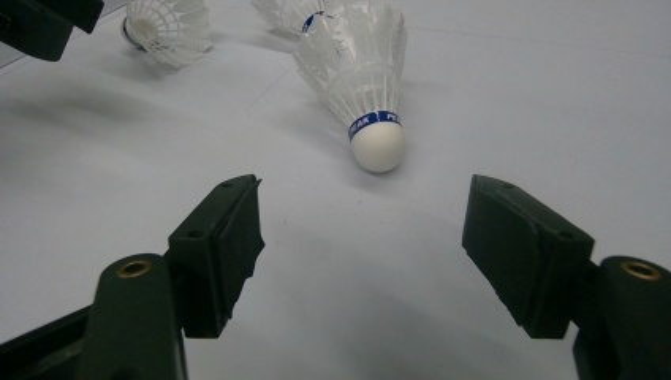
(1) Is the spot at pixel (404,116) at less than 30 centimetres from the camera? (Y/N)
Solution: Y.
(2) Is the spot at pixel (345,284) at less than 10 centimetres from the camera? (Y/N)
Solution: N.
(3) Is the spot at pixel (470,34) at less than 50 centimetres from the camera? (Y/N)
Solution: Y.
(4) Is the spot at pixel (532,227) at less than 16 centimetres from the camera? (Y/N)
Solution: Y.
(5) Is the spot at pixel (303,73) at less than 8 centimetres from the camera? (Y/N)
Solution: N.
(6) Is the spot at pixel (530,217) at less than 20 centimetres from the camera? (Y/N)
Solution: Y.
